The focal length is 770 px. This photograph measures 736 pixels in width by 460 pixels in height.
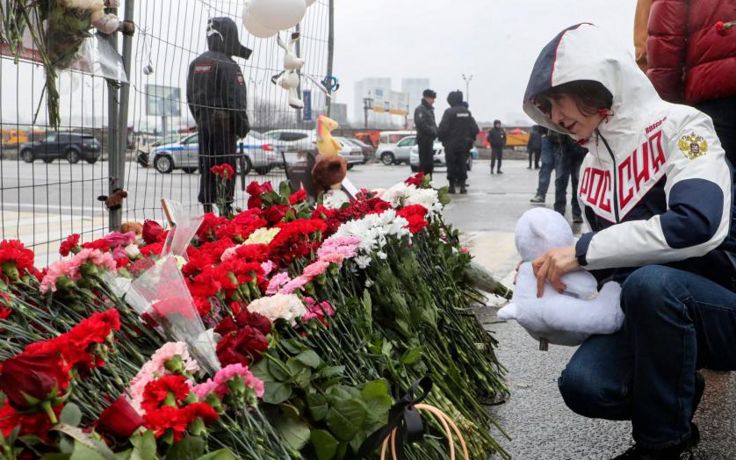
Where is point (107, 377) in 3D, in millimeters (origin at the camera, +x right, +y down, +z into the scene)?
(-526, 297, 1560)

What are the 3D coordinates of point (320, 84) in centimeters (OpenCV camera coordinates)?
(-39, -118, 628)

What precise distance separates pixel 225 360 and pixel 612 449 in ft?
5.05

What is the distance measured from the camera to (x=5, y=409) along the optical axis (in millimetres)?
1269

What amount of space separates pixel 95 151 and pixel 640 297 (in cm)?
276

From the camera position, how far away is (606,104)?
2327mm

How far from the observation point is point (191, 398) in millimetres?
1407

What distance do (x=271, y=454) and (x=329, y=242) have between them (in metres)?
0.90

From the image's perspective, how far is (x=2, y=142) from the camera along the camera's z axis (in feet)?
10.2

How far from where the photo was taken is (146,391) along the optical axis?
4.57ft

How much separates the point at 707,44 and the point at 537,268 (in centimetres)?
203

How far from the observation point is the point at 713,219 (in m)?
2.03

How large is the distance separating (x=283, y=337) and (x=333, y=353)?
0.16 metres

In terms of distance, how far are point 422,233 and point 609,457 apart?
1.07 metres

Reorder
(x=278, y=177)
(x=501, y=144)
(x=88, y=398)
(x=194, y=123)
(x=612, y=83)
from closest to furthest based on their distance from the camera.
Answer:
(x=88, y=398)
(x=612, y=83)
(x=194, y=123)
(x=278, y=177)
(x=501, y=144)

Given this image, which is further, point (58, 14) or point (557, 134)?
point (557, 134)

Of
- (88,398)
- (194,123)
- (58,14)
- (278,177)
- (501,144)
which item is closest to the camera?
(88,398)

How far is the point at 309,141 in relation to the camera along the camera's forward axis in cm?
663

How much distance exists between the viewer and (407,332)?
2.38m

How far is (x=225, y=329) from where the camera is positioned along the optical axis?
176 cm

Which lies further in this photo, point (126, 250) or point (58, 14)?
point (58, 14)

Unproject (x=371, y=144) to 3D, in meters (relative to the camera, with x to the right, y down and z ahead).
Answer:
(0.17, -4.63, 41.83)

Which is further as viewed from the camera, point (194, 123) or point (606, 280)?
point (194, 123)
